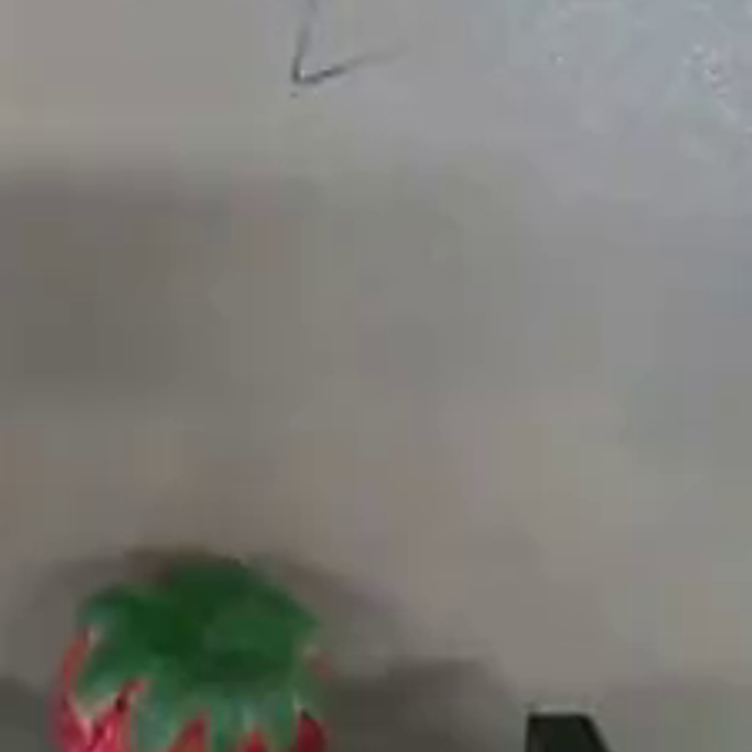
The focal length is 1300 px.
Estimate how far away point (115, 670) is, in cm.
15.1
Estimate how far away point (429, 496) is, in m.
0.162
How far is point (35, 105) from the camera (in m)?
0.158
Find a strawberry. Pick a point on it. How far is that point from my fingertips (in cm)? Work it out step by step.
Where the fingertips would meet: at (164, 730), depth ~ 15.6 cm
Strawberry: at (188, 700), depth ~ 14.7 cm
Forward = object depth - fingertip depth = 14.7 - 15.6 = -0.9 cm
Right of the fingertips ~ 0.3 cm
Down from the fingertips ~ -0.6 cm
Total distance = sqrt(forward**2 + right**2 + down**2) = sqrt((-0.9)**2 + 0.3**2 + (-0.6)**2) = 1.1 cm
